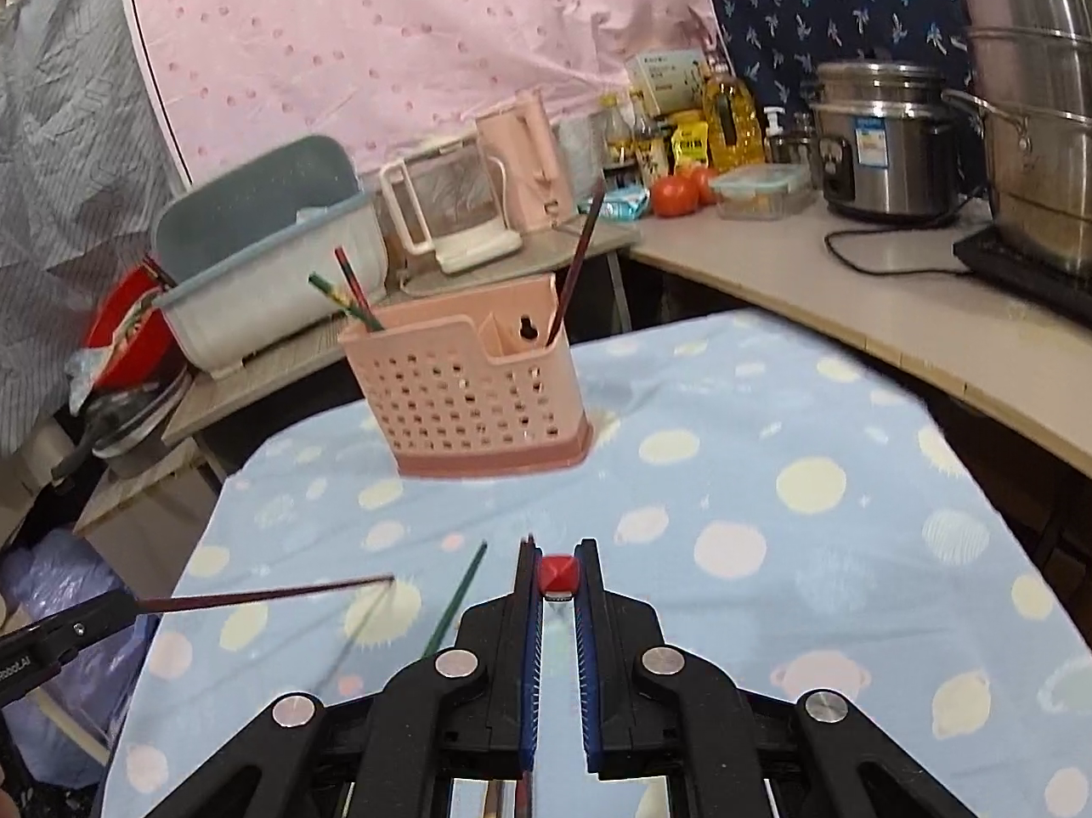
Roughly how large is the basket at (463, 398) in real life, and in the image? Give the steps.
Real size ≈ 16.1 cm
Edge pixels: (448, 295), (484, 475)
Apparent size = √((484 − 448)² + (475 − 295)²) = 184 px
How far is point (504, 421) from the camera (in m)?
0.427
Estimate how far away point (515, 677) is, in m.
0.076
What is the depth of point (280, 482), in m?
0.538
